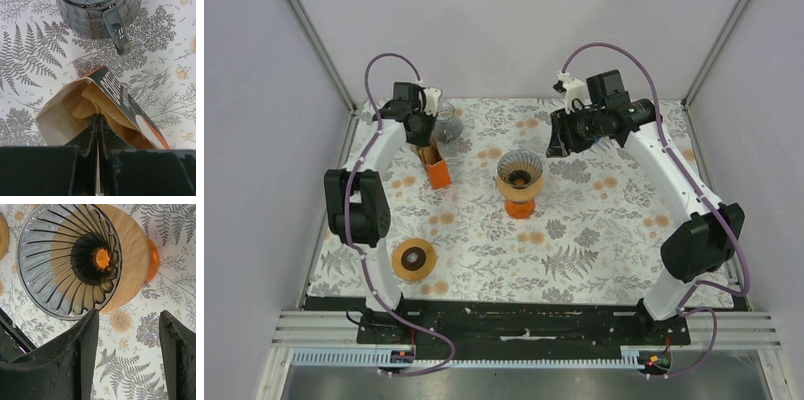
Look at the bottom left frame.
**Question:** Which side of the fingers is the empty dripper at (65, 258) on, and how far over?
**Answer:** 70 mm to the left

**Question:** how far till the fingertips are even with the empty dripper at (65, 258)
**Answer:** 107 mm

